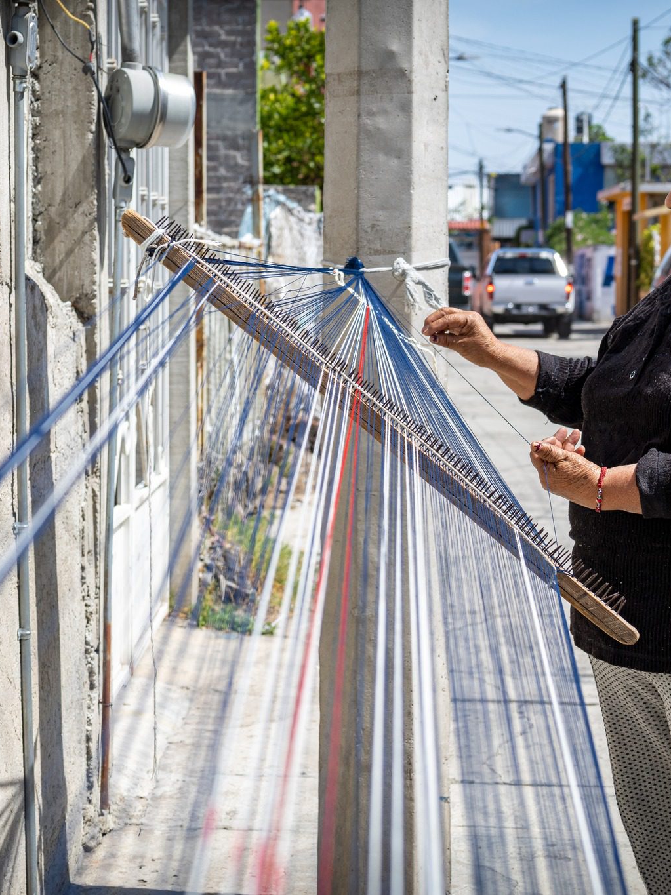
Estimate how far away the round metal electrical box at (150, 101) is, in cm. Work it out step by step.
Opposite edges: (107, 104), (195, 104)
True span ≈ 22.3 cm
Apparent span = 195 - 107 = 88 px
Focal length ≈ 1170 px
Distance = focal length × true span / apparent span = 1170 × 22.3 / 88 = 296.5 cm
